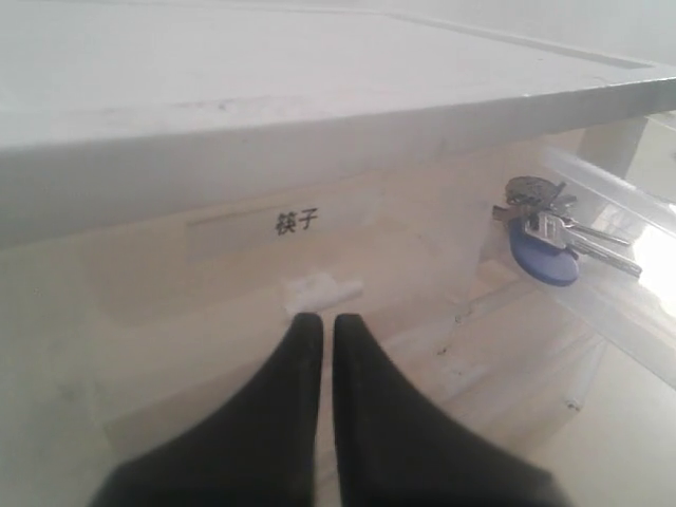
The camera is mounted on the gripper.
Is distance camera to the surface at (276, 459) smaller than 10cm?
a: Yes
b: No
a

Which is the closer of the two, the surface at (283, 348) or the surface at (650, 452)?
a: the surface at (283, 348)
b: the surface at (650, 452)
a

Estimate how far from the lens the surface at (421, 479) is.
a: 5.2cm
b: 3.2cm
c: 8.7cm
a

From the surface at (618, 414), how far is the surface at (624, 393)? Use cm.
2.7cm

depth from camera for the surface at (618, 414)
a: 18.5cm
b: 36.8cm
b

what is distance of the surface at (279, 426) to the camera
a: 6.9cm
b: 14.1cm
a

Could you estimate how far the surface at (624, 393) is from the camera?
a: 61.7cm
b: 38.8cm
b

What's the length of the vector from the surface at (279, 426) to the surface at (421, 479)?
a: 7.9cm
b: 2.3cm
c: 5.2cm
d: 3.5cm
b

